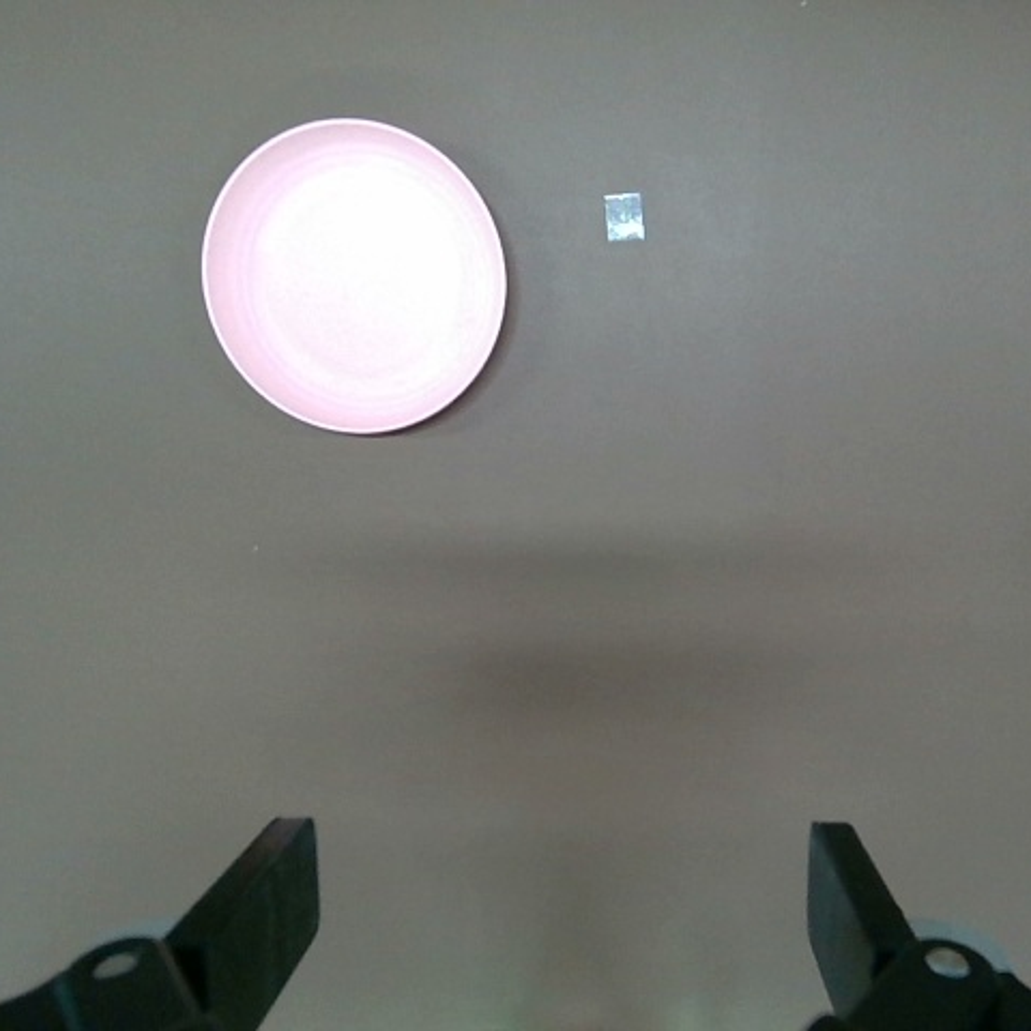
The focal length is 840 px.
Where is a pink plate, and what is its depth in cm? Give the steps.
Pixel: (351, 248)
Endpoints: (242, 163), (465, 387)
Size in pixels = sqrt((465 - 242)^2 + (387 - 163)^2) = 316 px
Actual size: about 19.8 cm
Distance = focal length * actual size / size in pixels = 840 * 19.8 / 316 = 52.6 cm
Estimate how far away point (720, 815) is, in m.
0.634
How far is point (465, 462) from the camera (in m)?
0.584
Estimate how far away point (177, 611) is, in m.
0.605
